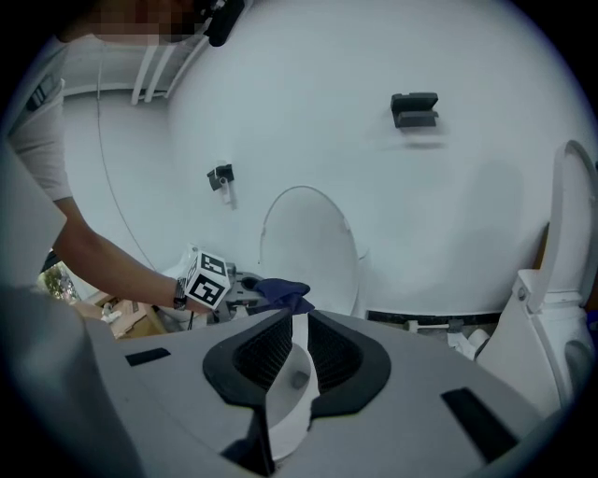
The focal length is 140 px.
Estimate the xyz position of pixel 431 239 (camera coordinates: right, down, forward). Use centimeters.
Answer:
(56.3, -0.7, 48.5)

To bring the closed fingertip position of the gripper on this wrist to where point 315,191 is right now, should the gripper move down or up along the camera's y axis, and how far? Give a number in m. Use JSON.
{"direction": "up", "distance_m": 0.190}

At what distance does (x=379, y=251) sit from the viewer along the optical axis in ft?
2.021

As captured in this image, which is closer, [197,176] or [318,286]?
[318,286]

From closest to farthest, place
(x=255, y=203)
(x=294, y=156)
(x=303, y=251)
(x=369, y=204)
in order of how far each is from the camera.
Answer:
(x=303, y=251)
(x=369, y=204)
(x=294, y=156)
(x=255, y=203)

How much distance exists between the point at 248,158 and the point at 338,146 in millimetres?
543

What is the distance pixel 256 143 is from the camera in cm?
69.6

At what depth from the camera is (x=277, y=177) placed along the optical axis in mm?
723

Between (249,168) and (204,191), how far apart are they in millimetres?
641

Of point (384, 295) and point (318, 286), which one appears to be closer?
point (318, 286)

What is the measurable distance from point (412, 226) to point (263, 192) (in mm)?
790

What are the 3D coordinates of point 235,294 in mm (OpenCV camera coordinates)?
(-131, 108, 260)

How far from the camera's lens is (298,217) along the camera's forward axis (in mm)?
426

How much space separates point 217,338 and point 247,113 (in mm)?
1034

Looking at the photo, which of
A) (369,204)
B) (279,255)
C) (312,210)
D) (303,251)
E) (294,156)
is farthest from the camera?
(294,156)

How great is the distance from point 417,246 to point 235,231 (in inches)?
45.54

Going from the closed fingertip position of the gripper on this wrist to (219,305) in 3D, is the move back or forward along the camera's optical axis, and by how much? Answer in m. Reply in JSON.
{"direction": "forward", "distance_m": 0.128}

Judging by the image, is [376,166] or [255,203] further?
[255,203]

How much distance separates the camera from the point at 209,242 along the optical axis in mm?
1349

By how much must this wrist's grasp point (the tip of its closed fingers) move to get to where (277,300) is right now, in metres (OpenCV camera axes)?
(-0.044, 0.074, 0.182)

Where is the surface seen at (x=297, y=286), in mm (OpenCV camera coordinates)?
(-8, 109, 333)

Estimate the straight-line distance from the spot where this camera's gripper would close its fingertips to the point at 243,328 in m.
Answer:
0.042

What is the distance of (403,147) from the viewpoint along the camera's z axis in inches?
16.47

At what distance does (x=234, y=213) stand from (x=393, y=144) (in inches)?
40.56

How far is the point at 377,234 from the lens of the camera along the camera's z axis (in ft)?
1.949

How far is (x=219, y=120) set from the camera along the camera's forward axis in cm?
74.5

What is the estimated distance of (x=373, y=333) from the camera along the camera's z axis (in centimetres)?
6.7
